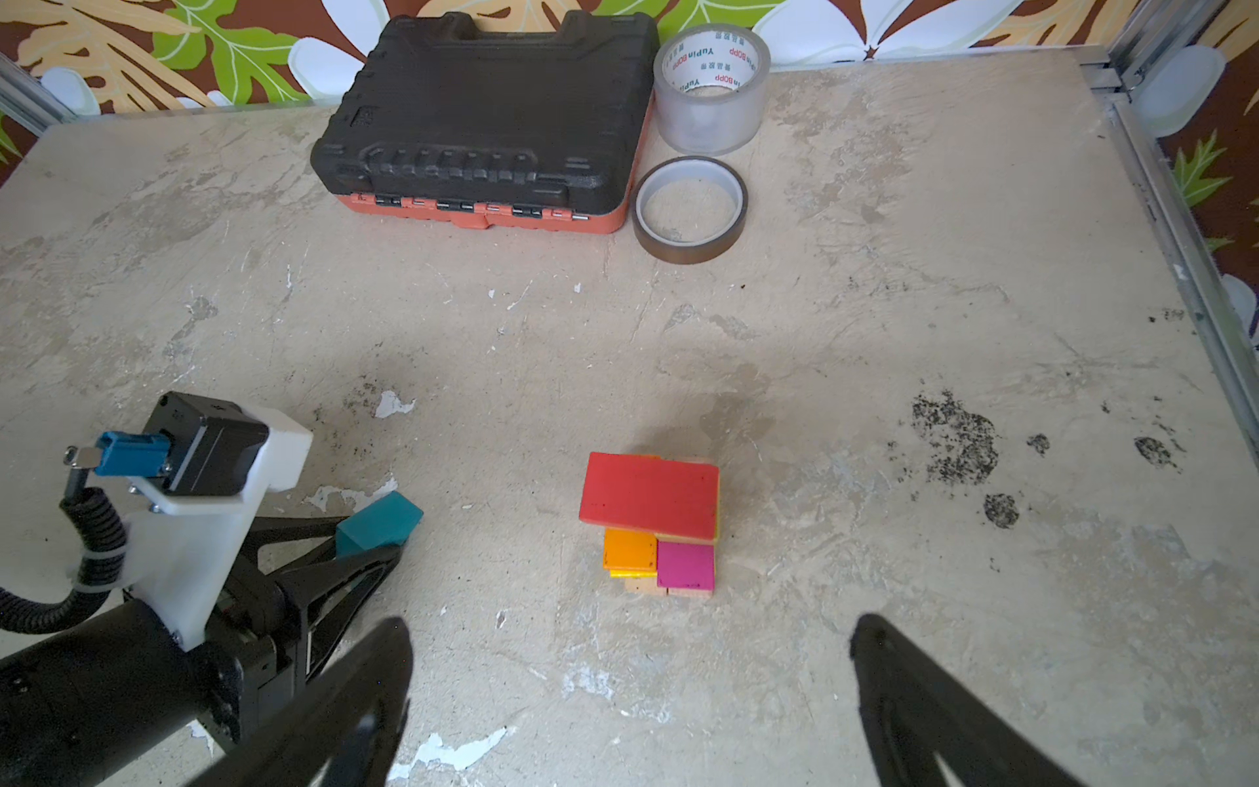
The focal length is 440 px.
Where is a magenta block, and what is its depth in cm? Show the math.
Pixel: (687, 565)
Opposite edges: (657, 564), (714, 569)
Size in the image = sqrt((714 - 657)^2 + (569 - 564)^2) = 57 px
Physical size: about 2.9 cm
Distance = focal length * physical size / size in the image = 440 * 2.9 / 57 = 22.4 cm
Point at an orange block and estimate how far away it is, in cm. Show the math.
Pixel: (630, 551)
Opposite edges: (605, 549), (656, 553)
Size in the image = sqrt((656 - 605)^2 + (553 - 549)^2) = 51 px
Physical size: about 2.7 cm
Distance = focal length * physical size / size in the image = 440 * 2.7 / 51 = 23.3 cm
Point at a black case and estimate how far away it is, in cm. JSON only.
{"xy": [484, 117], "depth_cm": 35.3}
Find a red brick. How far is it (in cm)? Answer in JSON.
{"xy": [648, 497], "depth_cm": 19.9}
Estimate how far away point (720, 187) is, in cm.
37.0
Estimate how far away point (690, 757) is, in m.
0.233
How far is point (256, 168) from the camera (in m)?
0.458
